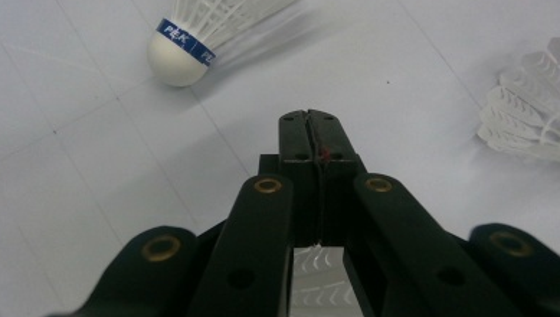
**Question:** Is the spot at pixel (539, 33) more than 8.4 cm from where the picture was taken?
[1] No [2] Yes
**Answer:** 2

**Question:** The shuttlecock at (200, 28) or the spot at pixel (503, 55): which one is farther away from the camera?
[1] the spot at pixel (503, 55) [2] the shuttlecock at (200, 28)
**Answer:** 1

**Question:** need distance the spot at pixel (503, 55) to the shuttlecock at (200, 28)
[1] 31.7 cm [2] 8.3 cm [3] 16.2 cm [4] 4.2 cm
**Answer:** 3

**Question:** Check whether the distance from the camera to the spot at pixel (88, 163) exceeds 21 cm.
[1] Yes [2] No
**Answer:** 2

